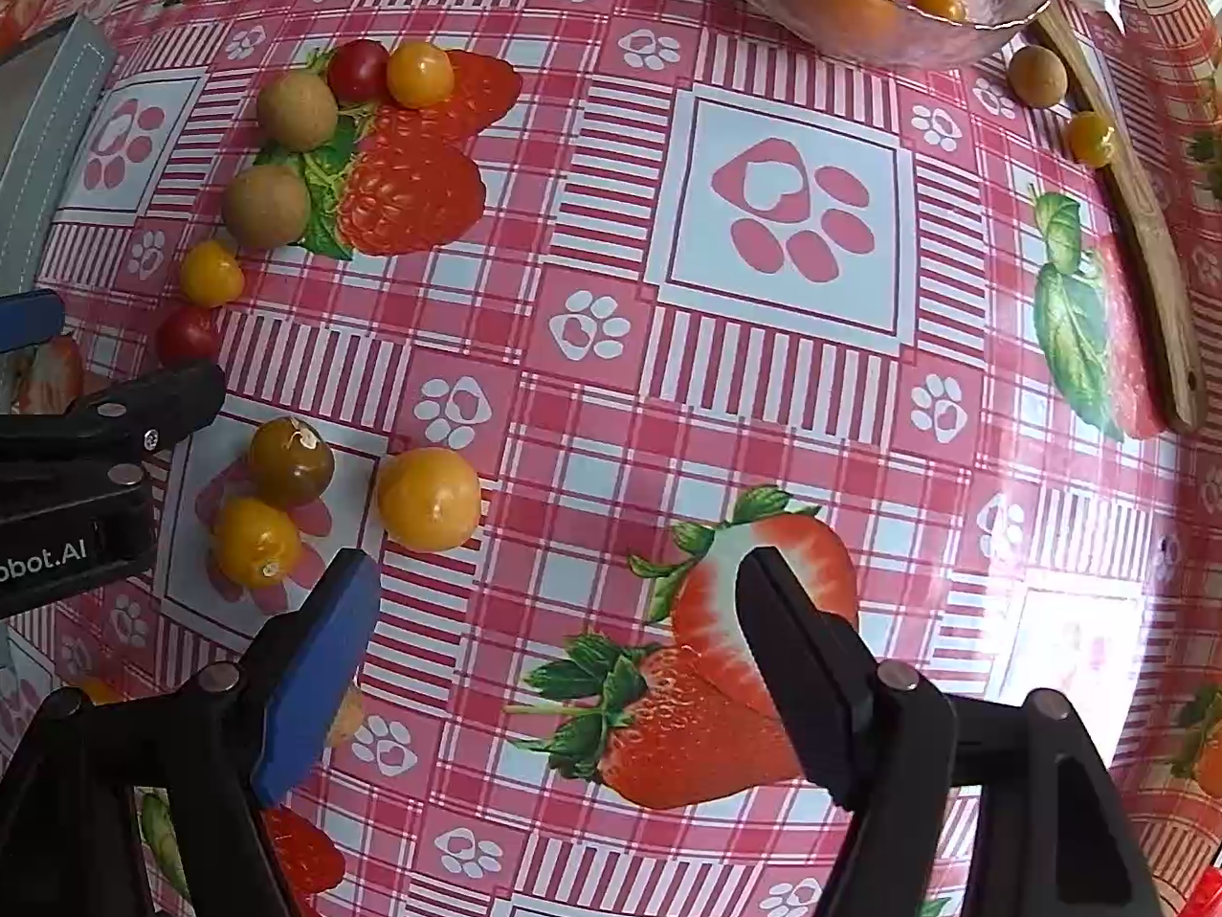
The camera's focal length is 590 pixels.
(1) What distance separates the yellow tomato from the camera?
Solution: approx. 12.8 cm
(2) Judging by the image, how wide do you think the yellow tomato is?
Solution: approx. 2.5 cm
